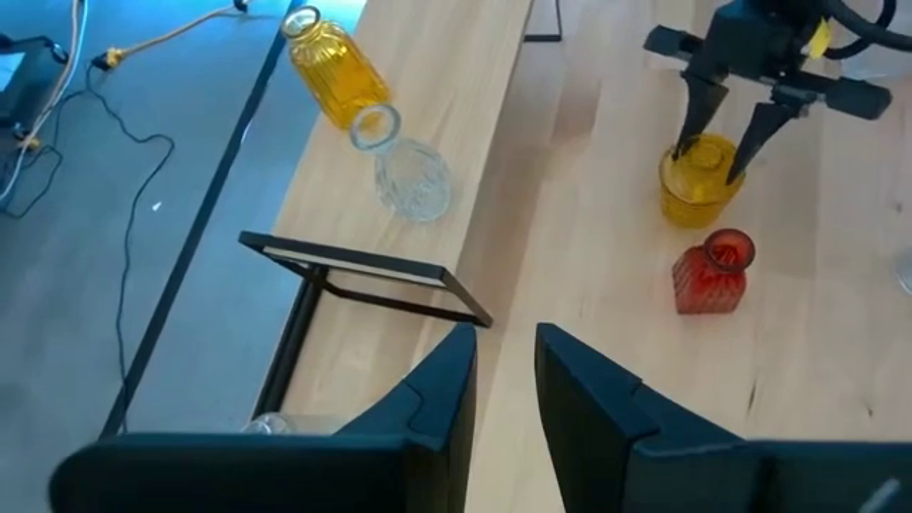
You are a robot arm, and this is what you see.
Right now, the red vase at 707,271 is 34.2 cm from the gripper tips.
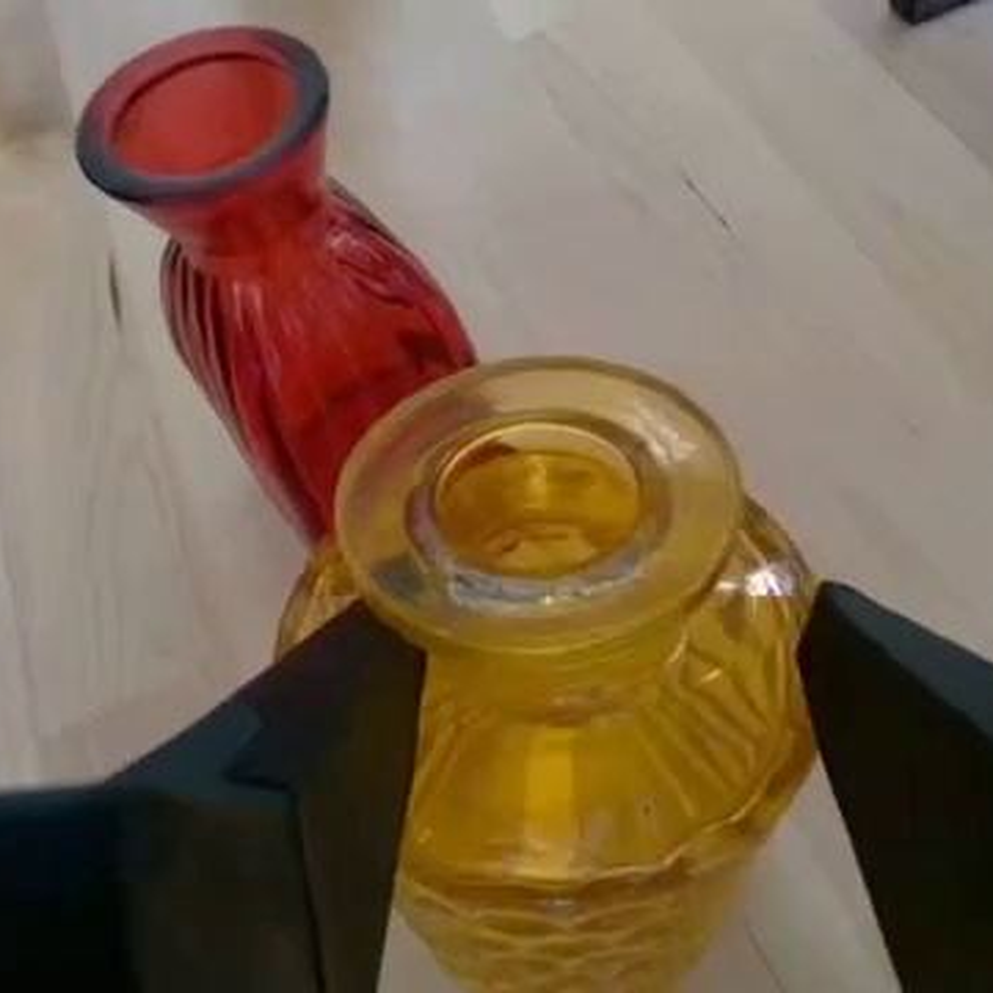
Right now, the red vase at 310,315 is 7.7 cm from the gripper tips.
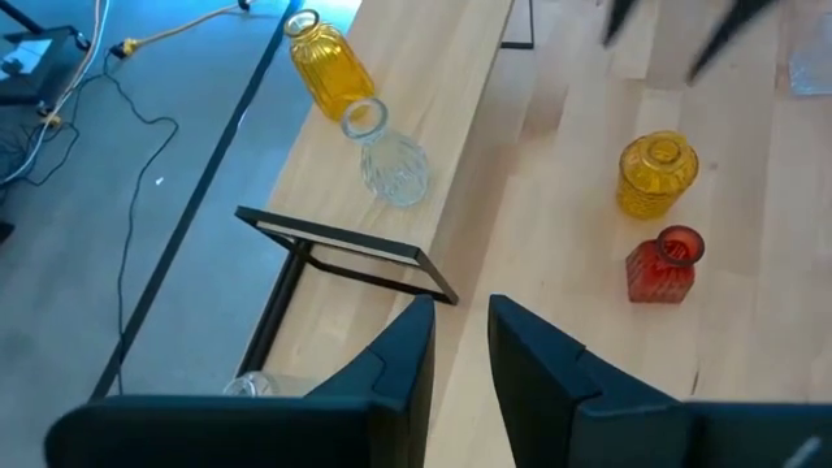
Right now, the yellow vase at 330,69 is 37.4 cm from the gripper tips.
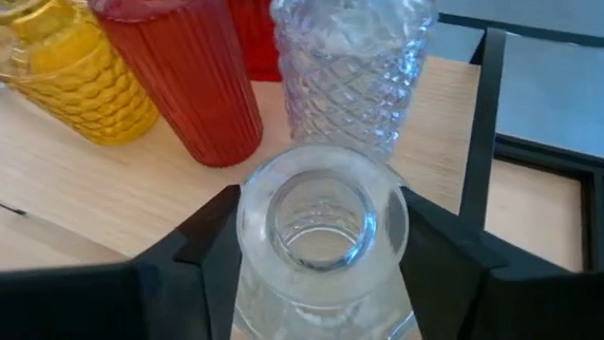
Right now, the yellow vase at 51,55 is 15.3 cm from the gripper tips.
